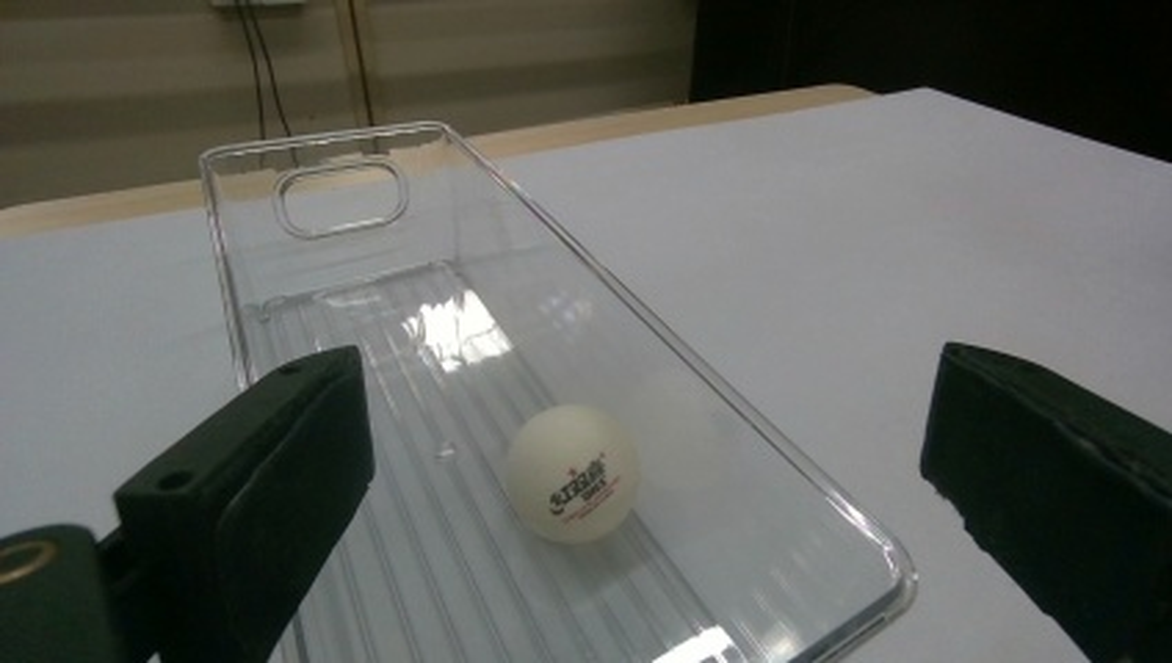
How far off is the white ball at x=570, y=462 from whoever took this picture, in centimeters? Around 16.5 centimeters.
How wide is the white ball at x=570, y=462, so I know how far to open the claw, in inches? Around 1.5 inches across.
